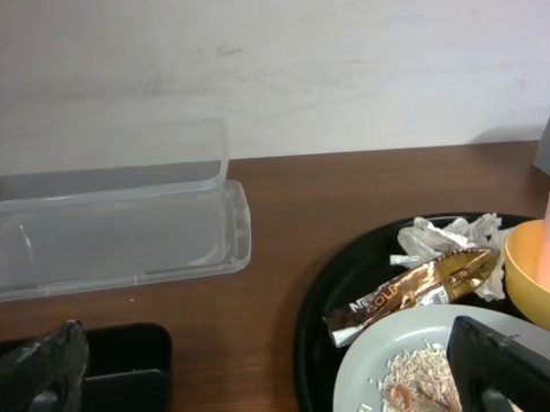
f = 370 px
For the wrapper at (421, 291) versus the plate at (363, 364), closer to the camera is the plate.
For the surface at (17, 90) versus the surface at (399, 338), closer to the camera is the surface at (399, 338).
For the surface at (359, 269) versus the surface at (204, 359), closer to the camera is the surface at (204, 359).
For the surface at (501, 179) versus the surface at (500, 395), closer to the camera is the surface at (500, 395).
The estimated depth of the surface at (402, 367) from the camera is 26.0 cm.
